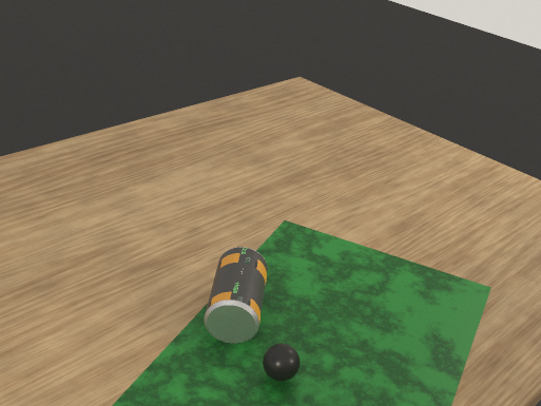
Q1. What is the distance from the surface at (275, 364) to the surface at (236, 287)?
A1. roughly 110 millimeters

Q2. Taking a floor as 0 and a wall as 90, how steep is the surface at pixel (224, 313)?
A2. roughly 90 deg

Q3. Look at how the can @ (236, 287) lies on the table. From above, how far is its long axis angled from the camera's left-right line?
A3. roughly 85 deg

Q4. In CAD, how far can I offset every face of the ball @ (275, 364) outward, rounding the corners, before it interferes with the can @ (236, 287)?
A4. roughly 34 millimeters

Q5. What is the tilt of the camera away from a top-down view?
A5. roughly 60 deg

